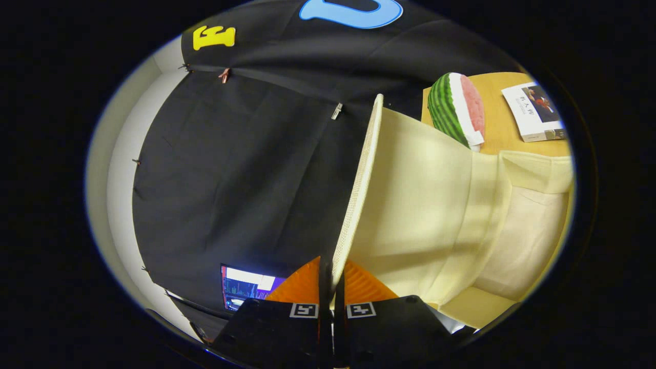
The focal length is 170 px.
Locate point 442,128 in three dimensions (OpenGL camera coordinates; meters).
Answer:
(0.310, 0.203, -0.374)

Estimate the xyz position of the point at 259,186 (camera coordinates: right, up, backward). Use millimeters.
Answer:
(-361, 25, -768)

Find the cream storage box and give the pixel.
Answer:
(517,256)

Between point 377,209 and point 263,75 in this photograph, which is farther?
point 263,75

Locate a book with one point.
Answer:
(535, 113)

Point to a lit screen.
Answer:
(246, 287)

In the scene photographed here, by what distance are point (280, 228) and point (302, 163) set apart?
39.7 cm

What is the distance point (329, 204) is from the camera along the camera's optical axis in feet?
2.818

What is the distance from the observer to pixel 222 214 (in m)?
0.734

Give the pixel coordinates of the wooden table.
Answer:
(499,110)

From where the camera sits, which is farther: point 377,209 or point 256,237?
point 256,237

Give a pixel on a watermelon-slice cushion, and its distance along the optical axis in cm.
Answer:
(455,110), 27.2 cm

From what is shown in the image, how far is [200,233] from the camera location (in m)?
0.694

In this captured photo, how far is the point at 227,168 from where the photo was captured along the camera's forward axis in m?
0.715

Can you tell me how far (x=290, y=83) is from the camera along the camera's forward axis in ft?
2.268

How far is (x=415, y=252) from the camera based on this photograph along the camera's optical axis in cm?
17.3

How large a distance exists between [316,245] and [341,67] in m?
1.032

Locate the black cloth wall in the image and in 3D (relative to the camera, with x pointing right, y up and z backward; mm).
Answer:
(230, 179), at (-507, 66, -727)

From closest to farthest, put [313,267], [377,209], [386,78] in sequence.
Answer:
1. [313,267]
2. [377,209]
3. [386,78]

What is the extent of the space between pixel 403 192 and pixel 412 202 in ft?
0.057

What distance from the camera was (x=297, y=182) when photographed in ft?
2.665

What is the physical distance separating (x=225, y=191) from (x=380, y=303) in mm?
873

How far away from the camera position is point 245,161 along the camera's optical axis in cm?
73.5
